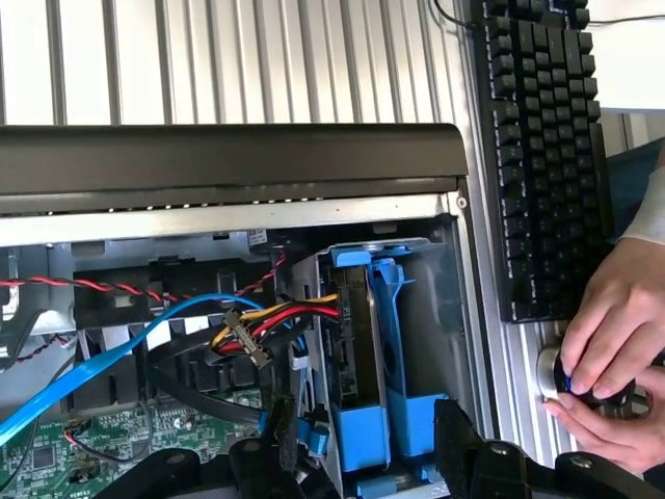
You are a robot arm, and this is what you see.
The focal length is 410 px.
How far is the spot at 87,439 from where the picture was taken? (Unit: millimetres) 273
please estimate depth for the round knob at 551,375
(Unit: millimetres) 375
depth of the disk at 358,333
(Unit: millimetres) 191
